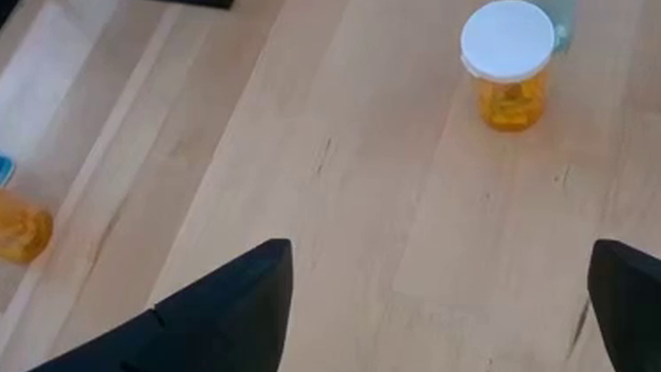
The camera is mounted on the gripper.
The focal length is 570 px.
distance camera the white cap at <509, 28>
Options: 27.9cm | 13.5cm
27.9cm
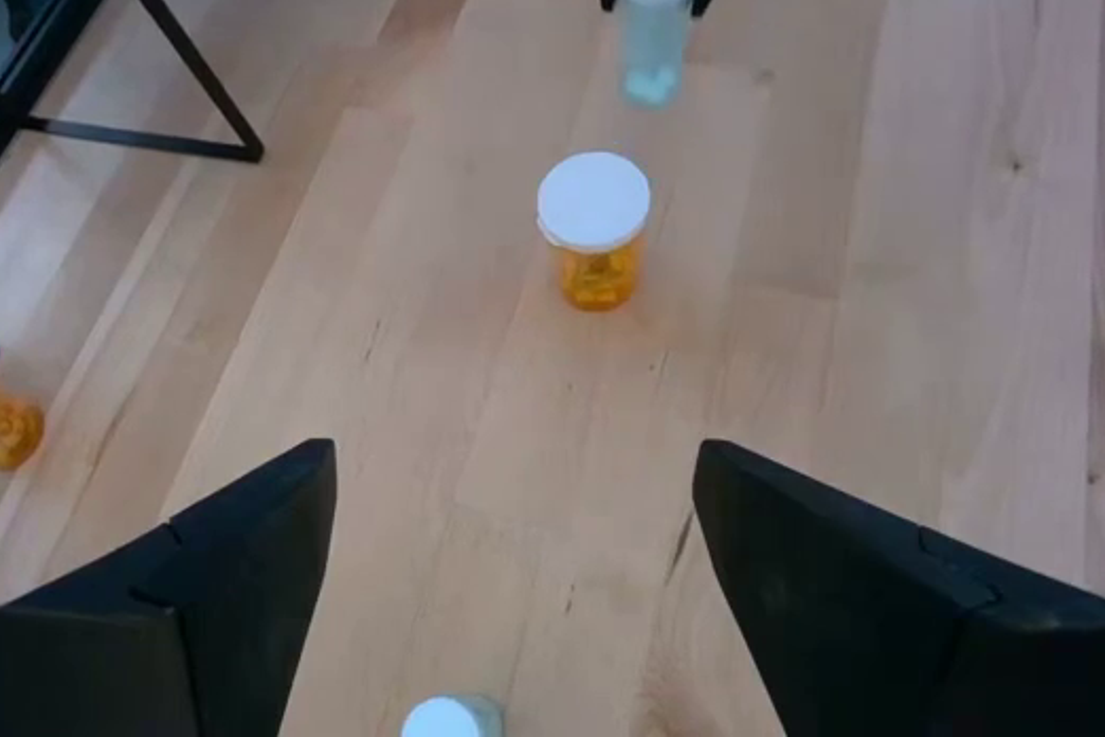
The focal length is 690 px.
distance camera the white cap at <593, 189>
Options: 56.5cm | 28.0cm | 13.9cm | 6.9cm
28.0cm
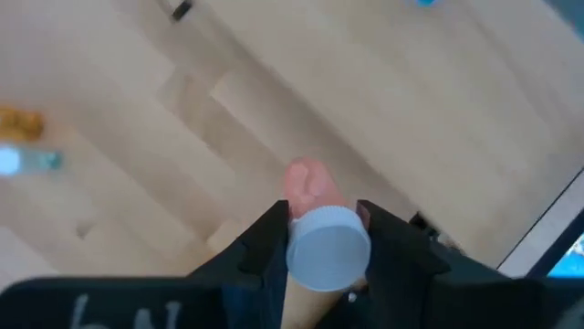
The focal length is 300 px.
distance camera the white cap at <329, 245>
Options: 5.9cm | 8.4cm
8.4cm
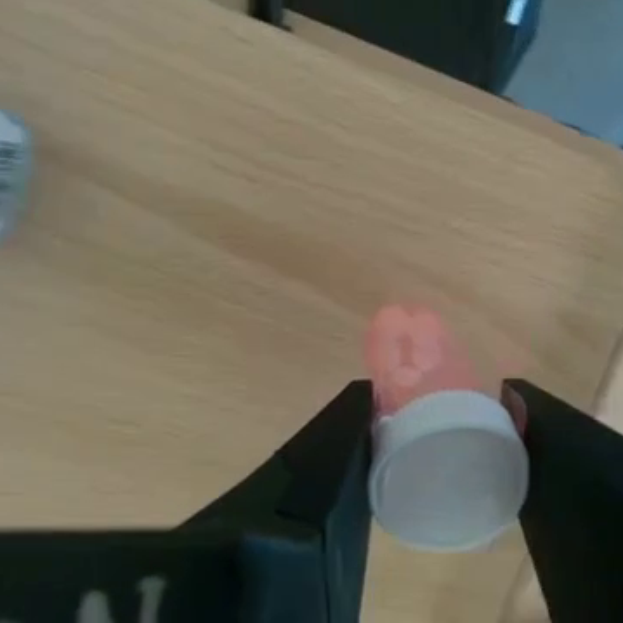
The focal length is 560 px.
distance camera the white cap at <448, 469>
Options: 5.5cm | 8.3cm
8.3cm
